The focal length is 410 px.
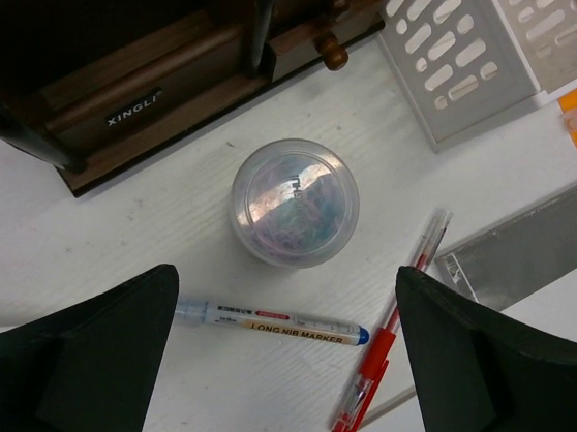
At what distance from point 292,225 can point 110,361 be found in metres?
0.097

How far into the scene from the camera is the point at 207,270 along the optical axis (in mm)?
223

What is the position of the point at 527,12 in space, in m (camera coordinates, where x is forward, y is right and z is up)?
(0.241, 0.145, 0.123)

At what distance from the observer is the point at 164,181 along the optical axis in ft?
0.734

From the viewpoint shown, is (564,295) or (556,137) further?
(556,137)

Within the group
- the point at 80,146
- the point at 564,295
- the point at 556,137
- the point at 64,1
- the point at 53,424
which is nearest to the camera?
the point at 53,424

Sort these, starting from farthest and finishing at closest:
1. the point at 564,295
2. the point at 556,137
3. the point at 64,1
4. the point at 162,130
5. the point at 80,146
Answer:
the point at 556,137 → the point at 564,295 → the point at 162,130 → the point at 80,146 → the point at 64,1

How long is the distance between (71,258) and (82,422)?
14.5 centimetres

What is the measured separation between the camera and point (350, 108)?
9.65 inches

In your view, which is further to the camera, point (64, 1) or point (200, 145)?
point (200, 145)

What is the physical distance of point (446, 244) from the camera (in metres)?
0.248

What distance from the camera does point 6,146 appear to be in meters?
0.212

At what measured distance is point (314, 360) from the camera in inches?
8.97

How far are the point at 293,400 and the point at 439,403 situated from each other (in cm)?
13.8

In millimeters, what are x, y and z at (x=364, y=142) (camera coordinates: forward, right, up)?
(245, 46, 45)

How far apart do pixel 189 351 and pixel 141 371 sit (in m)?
0.104

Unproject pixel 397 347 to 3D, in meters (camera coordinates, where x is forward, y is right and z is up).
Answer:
(0.236, 0.065, -0.079)

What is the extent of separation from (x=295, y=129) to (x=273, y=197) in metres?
0.075

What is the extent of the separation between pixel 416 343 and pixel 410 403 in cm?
13.5

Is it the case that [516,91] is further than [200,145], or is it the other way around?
[200,145]

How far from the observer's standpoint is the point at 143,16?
7.89 inches

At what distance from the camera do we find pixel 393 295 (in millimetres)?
240

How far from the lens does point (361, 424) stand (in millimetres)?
227
